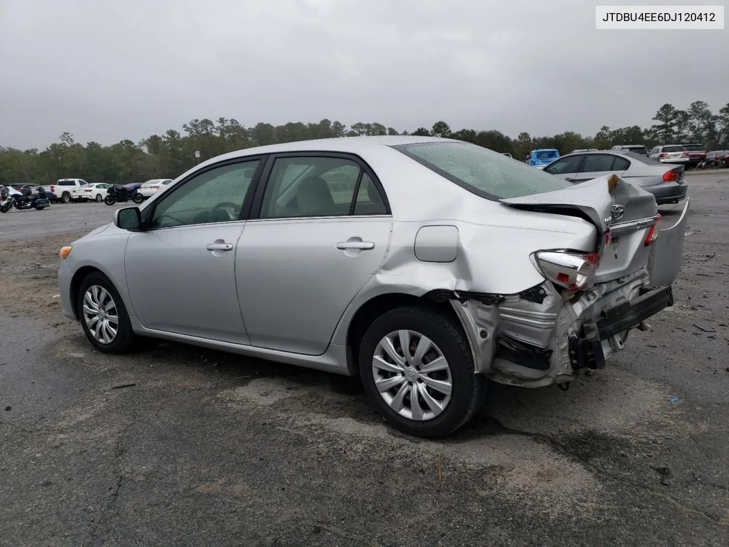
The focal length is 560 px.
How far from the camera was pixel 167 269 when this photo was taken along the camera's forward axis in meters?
4.12

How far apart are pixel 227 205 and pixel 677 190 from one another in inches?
437

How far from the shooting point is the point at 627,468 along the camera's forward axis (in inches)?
108

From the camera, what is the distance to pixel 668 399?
11.4 feet

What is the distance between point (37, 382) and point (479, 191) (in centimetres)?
351

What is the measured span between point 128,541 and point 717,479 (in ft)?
8.66

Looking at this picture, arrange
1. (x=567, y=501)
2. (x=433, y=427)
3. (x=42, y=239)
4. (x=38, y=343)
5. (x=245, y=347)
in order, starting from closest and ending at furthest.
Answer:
1. (x=567, y=501)
2. (x=433, y=427)
3. (x=245, y=347)
4. (x=38, y=343)
5. (x=42, y=239)

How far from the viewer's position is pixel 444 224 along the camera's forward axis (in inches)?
115

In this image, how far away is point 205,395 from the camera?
3854mm

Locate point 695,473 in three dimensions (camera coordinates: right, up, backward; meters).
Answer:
(1.56, -0.94, -2.66)

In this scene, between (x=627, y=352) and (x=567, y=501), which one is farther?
(x=627, y=352)

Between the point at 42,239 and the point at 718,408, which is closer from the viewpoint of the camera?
the point at 718,408

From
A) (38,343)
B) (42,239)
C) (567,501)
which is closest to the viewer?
(567,501)

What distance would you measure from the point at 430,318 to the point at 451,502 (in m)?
0.89

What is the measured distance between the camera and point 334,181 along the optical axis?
3492 millimetres

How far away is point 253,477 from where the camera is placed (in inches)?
110

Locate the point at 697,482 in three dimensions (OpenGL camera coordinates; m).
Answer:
(1.53, -0.96, -2.59)

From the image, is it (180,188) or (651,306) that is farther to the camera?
(180,188)

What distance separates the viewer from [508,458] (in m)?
2.88

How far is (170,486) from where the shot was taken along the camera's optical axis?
2758mm

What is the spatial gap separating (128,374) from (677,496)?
3.70 metres

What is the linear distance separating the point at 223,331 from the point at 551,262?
7.57ft

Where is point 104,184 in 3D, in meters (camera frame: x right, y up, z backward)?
(-19.70, 6.71, -42.72)
